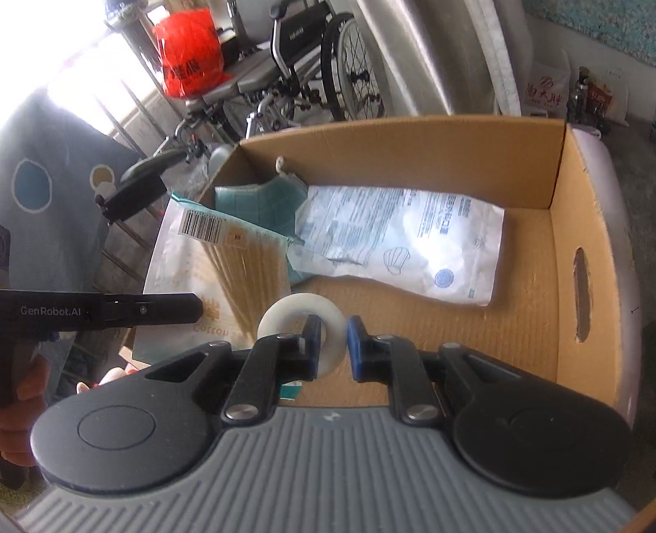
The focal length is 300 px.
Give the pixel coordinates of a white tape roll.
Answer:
(301,324)

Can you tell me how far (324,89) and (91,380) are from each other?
5.407 ft

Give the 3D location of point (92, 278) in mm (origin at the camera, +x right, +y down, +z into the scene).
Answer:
(-1060, 124, 1051)

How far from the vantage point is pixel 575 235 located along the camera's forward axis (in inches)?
8.18

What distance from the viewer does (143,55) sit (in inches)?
43.30

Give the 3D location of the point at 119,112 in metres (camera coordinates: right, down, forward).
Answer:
(-1.022, -0.660, 1.113)

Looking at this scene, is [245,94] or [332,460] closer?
[332,460]

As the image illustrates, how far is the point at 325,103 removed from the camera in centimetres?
95.4

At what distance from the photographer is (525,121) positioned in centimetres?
23.4

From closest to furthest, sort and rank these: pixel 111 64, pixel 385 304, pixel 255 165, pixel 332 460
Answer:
pixel 332 460 → pixel 385 304 → pixel 255 165 → pixel 111 64

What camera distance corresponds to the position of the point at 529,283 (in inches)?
10.28

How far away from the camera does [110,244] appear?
3.955 ft

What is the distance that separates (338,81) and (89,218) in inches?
45.08

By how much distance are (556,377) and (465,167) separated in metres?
0.232

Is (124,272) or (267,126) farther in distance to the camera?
(124,272)

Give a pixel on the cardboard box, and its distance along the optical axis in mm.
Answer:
[582, 230], 188 mm

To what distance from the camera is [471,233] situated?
29.0 cm

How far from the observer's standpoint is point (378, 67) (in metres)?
0.957

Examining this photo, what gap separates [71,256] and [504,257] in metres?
1.454
